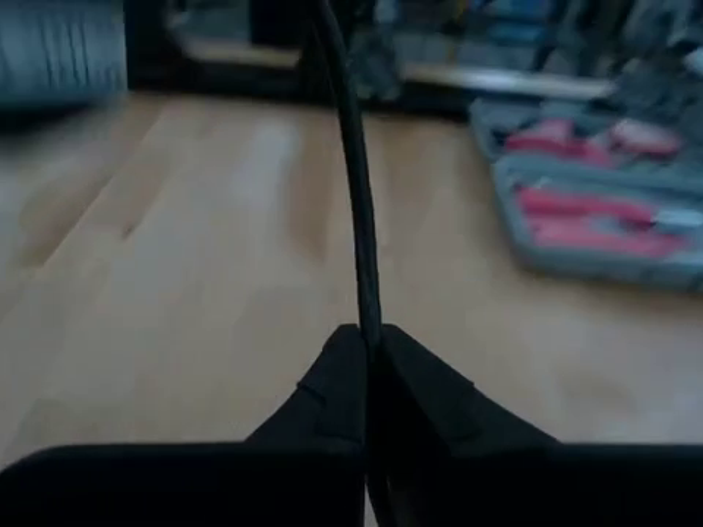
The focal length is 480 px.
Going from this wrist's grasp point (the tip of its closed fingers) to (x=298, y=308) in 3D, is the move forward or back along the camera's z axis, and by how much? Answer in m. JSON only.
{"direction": "forward", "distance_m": 0.169}

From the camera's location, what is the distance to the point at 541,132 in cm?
46.9

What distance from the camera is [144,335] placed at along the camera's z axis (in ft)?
0.813

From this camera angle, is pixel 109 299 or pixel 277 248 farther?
pixel 277 248

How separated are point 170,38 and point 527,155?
0.362 m

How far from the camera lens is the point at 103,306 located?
26.0cm

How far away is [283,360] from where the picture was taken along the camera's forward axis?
0.248 metres

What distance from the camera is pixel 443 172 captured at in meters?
0.426

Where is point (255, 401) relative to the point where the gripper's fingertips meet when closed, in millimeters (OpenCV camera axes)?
(-51, 47, 117)

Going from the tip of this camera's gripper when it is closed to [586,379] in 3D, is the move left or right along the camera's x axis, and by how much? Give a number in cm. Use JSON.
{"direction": "right", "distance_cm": 12.2}

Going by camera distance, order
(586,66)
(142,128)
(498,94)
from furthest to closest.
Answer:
(586,66), (498,94), (142,128)

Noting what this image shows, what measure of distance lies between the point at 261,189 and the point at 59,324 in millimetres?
178

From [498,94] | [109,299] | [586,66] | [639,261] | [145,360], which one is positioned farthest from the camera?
[586,66]

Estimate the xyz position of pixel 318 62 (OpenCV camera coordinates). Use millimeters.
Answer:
(-34, -206, 485)

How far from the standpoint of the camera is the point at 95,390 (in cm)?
22.0

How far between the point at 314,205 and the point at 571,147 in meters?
0.252

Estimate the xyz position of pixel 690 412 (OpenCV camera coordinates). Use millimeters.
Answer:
(176, 78, 255)

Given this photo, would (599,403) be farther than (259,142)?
No

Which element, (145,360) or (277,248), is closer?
(145,360)

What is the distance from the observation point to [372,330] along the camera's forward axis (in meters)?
0.099

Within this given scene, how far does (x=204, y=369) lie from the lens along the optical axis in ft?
0.776

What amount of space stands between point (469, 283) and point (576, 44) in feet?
9.071

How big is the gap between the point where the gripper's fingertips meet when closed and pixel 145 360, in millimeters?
171

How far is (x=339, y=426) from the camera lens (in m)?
0.062

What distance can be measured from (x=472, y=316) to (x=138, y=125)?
34.5 centimetres

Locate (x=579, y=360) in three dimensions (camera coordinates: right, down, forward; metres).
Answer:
(0.127, 0.055, 0.273)

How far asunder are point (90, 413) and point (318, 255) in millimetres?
163
